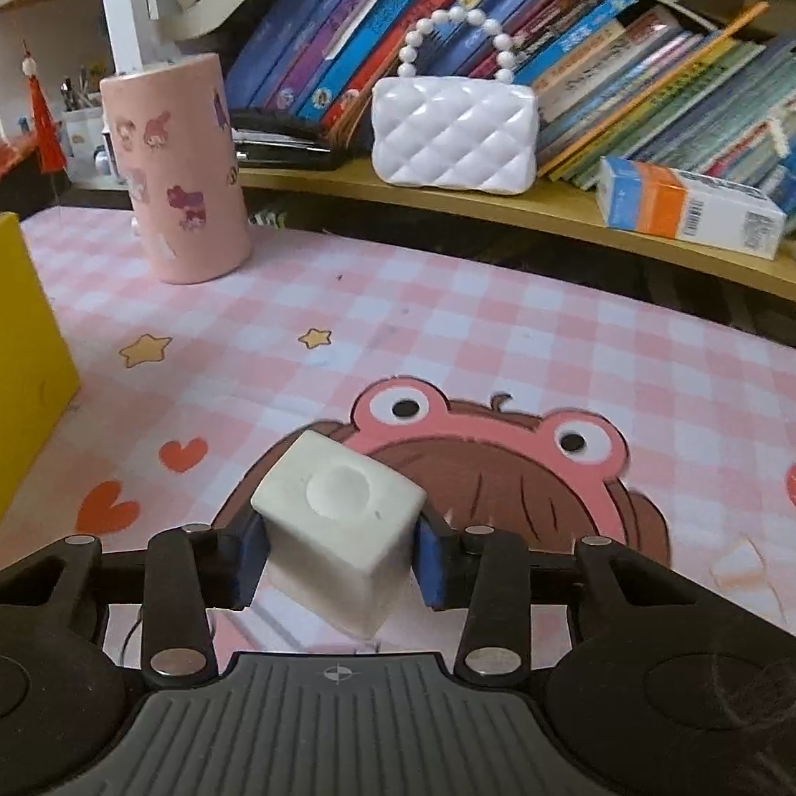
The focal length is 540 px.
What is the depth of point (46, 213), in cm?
56.6
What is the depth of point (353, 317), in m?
0.331
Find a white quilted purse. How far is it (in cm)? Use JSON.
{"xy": [454, 124], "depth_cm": 34.4}
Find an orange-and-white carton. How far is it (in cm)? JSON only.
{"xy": [683, 211], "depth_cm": 29.7}
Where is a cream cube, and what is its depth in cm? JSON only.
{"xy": [335, 526], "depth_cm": 11.4}
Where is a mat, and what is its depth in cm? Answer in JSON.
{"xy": [498, 332], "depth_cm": 30.9}
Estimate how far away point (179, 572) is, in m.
0.079
